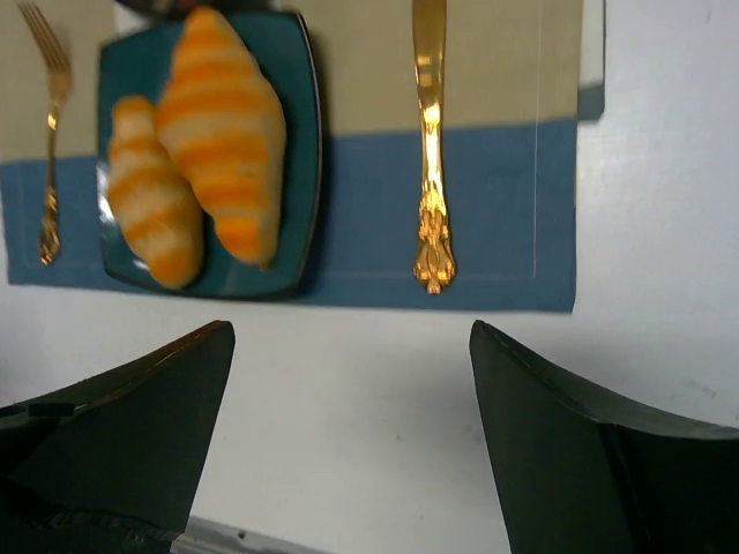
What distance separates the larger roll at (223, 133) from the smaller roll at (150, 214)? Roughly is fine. 8 cm
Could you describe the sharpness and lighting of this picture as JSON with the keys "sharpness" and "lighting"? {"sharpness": "slightly soft", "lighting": "dim and uneven"}
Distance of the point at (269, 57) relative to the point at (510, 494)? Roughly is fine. 27 cm
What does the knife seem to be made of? Shiny gold-coloured metal
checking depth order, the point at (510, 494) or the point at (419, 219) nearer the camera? the point at (510, 494)
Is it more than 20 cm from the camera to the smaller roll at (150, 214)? yes
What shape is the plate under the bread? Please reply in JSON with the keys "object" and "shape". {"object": "plate", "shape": "square with rounded corners"}
